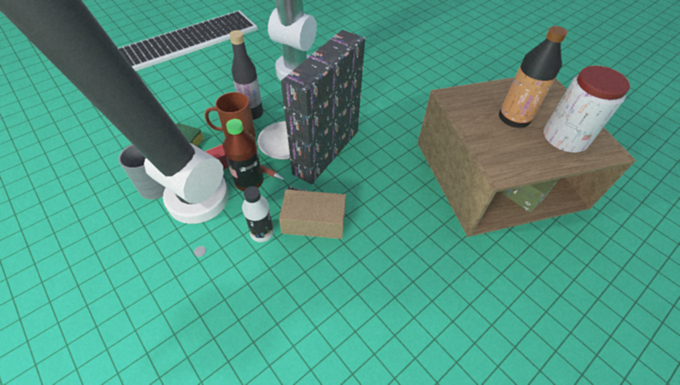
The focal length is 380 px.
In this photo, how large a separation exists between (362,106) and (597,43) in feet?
2.901

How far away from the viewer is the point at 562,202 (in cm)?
87.7

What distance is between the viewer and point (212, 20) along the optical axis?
1305 mm

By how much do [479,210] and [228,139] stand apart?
0.525 m

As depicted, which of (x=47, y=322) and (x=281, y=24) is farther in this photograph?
(x=281, y=24)

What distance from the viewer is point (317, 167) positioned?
882 millimetres

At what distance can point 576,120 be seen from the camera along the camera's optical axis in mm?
697

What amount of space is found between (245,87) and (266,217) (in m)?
0.378

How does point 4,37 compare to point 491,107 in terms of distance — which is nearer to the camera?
point 491,107

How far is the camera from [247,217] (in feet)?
2.431

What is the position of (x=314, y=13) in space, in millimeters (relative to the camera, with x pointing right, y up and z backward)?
(-91, 648, -1382)

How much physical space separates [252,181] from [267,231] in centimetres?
13.8

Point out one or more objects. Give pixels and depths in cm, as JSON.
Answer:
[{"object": "bottle", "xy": [533, 80], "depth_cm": 70.7}, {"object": "box", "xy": [313, 213], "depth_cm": 78.3}]

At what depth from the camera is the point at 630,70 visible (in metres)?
1.211

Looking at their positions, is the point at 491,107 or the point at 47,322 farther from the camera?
the point at 491,107

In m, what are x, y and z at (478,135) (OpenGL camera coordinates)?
(0.281, 0.115, -0.778)

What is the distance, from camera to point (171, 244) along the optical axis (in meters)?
0.798

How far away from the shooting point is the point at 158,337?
68.4 cm
